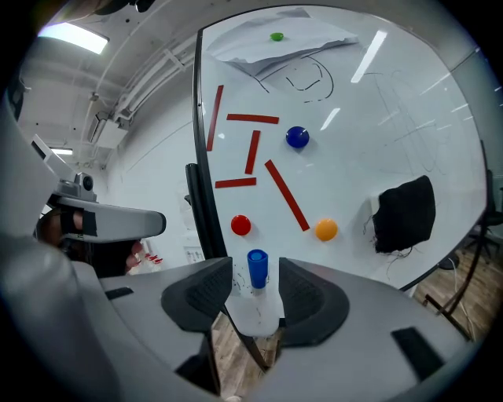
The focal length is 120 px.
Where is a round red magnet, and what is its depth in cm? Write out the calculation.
Position in the image: (240, 224)
Edge pixels: (231, 225), (251, 225)
Size in the image = 251 - 231 = 20 px
True size ≈ 2.9 cm
Depth = focal length * true size / size in the image = 120 * 2.9 / 20 = 17.4 cm
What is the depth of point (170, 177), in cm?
136.8
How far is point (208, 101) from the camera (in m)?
0.169
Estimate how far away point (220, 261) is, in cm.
8.8
